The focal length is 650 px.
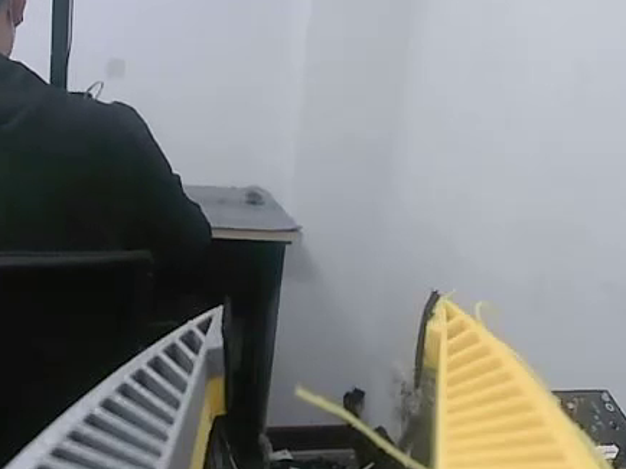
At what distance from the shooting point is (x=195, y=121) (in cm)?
177.3

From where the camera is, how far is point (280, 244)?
1828mm

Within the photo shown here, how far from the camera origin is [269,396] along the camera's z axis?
1936 millimetres

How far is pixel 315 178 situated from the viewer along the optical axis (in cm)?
181.9

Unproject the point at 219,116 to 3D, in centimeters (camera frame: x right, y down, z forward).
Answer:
(-25.6, -32.5, 178.4)

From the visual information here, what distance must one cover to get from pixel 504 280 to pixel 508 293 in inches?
1.14

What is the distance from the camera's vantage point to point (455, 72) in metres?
1.457

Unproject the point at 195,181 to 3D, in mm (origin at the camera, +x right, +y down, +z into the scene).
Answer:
(-329, -149, 1819)

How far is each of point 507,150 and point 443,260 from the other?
32.3cm

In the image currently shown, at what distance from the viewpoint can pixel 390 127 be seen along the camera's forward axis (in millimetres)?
1744

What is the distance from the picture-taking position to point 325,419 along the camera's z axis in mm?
1948

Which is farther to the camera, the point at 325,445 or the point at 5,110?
the point at 325,445

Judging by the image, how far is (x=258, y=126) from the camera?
181.4cm

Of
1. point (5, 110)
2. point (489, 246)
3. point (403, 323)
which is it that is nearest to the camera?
point (5, 110)

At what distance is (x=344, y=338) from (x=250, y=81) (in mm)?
770

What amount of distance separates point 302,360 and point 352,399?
0.602 feet

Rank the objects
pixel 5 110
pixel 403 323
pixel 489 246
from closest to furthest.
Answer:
pixel 5 110 → pixel 489 246 → pixel 403 323

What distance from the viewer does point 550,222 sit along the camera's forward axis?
1128 millimetres

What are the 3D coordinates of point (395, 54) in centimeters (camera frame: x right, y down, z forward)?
(21.7, -47.2, 170.2)

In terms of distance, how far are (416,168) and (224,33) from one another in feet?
2.047

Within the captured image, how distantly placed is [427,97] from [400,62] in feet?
0.594

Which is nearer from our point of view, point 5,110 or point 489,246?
point 5,110
